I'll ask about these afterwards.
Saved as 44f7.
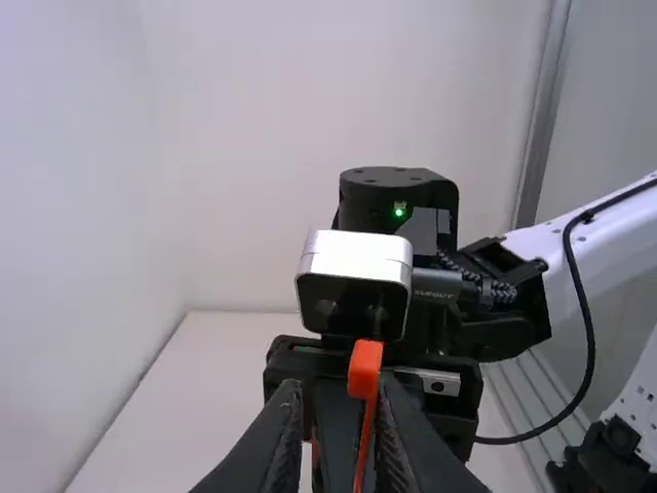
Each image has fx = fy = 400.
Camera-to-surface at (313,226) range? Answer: 0.910 metres.
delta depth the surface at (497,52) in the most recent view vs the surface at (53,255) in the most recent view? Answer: 0.199 metres.
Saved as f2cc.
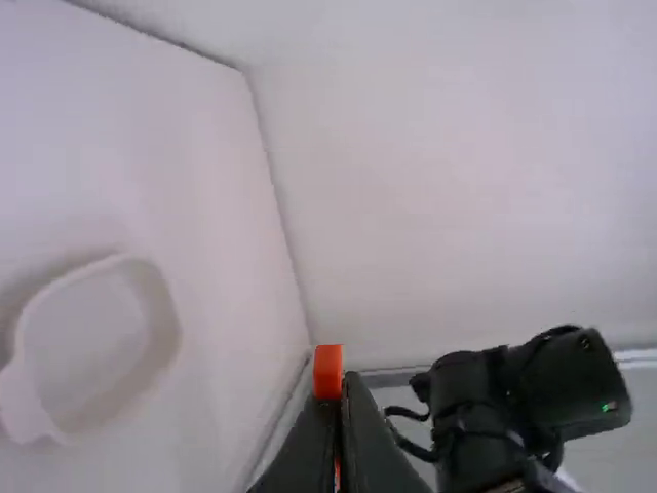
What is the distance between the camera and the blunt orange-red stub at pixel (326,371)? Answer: 0.083 metres.
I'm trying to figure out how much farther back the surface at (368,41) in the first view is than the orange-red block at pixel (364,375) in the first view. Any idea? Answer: 0.678 metres.
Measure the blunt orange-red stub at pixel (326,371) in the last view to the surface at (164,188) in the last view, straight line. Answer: 0.537 metres.
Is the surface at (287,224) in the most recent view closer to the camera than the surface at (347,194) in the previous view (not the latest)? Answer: No.
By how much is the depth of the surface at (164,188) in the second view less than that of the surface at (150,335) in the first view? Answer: 0.279 metres.
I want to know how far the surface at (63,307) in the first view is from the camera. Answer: 0.579 metres.
